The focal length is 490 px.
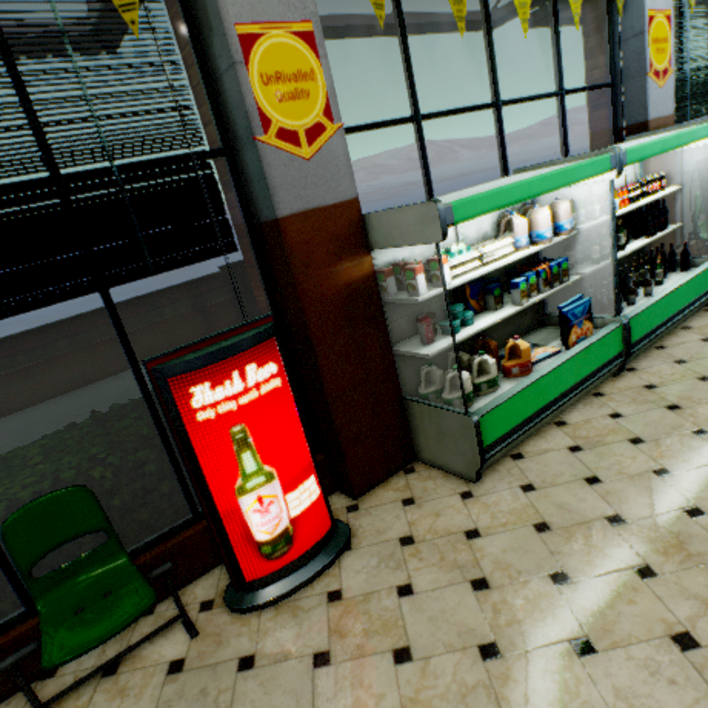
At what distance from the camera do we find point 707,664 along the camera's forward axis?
2.13 m

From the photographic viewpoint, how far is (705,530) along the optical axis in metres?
2.84

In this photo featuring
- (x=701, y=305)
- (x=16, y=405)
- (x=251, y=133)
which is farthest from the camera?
(x=16, y=405)

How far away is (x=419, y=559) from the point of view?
3129 mm

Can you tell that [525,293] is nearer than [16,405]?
Yes

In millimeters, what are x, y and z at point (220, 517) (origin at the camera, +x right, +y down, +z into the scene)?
(-805, 996, 2902)

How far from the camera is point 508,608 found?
2.62 meters

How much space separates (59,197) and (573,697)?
3498mm

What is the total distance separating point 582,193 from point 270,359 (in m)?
4.34

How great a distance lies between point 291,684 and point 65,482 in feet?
6.14

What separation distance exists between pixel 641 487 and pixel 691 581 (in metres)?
0.84

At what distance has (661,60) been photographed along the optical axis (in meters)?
5.99

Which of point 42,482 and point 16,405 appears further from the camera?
point 16,405

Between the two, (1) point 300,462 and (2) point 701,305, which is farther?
(2) point 701,305

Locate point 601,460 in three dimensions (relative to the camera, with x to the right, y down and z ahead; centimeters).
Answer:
(184, 81, 368)

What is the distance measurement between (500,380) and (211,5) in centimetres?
335

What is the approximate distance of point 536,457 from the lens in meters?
3.91

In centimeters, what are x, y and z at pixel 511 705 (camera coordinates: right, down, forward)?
(70, 158, 214)

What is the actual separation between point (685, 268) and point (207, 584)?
20.3 feet

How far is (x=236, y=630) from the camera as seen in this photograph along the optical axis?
290cm

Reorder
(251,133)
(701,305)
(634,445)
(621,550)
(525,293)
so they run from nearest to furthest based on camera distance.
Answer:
(621,550) → (251,133) → (634,445) → (525,293) → (701,305)

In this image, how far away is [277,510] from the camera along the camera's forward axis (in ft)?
9.99

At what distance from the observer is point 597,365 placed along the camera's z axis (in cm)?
452
